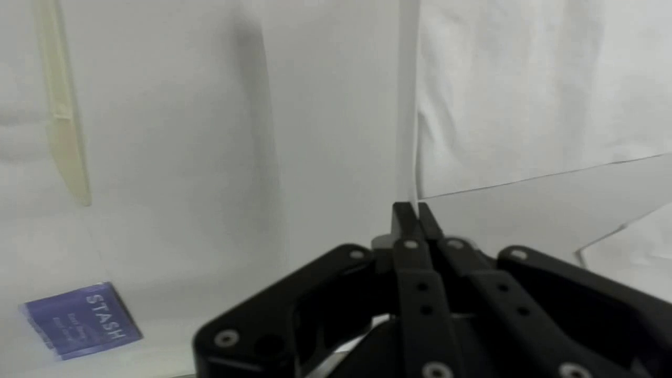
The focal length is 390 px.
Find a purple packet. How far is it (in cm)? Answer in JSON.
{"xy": [81, 321], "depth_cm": 33.6}
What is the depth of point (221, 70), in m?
0.255
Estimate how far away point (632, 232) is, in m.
0.336
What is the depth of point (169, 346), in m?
0.357
